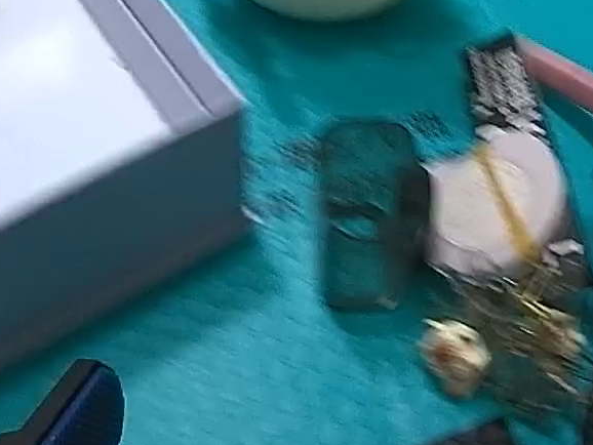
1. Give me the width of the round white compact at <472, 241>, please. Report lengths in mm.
43
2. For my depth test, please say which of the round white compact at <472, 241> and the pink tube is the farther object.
pink tube
